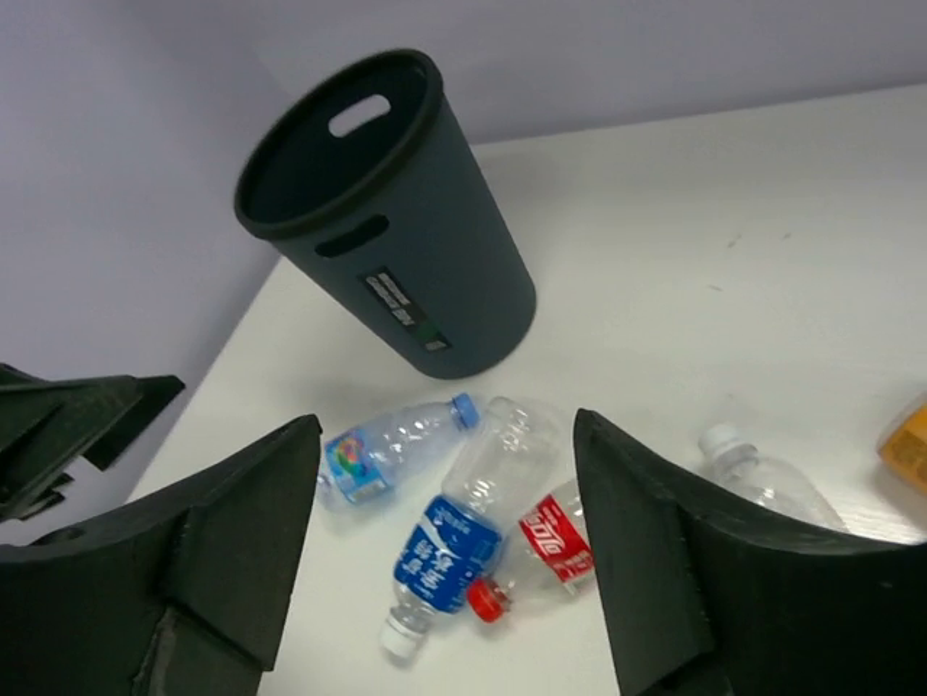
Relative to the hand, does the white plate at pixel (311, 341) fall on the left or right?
I can't tell, because I don't see any white plate.
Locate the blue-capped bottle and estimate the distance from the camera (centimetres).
(393, 448), 51.3 centimeters
